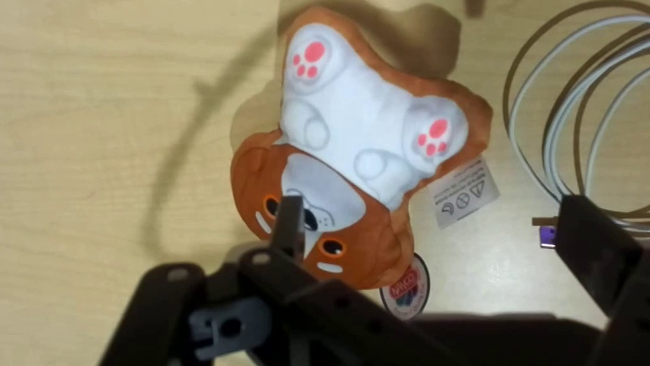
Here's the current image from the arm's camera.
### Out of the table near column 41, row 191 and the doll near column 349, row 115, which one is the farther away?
the table

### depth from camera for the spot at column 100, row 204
roughly 31.3 cm

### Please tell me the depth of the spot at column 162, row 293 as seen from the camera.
roughly 10.3 cm

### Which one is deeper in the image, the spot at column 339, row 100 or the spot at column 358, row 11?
the spot at column 358, row 11

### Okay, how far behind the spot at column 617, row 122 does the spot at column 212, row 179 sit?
roughly 5.3 cm

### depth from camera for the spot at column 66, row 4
roughly 26.7 cm

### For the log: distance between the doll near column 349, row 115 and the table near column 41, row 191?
roughly 22.9 cm

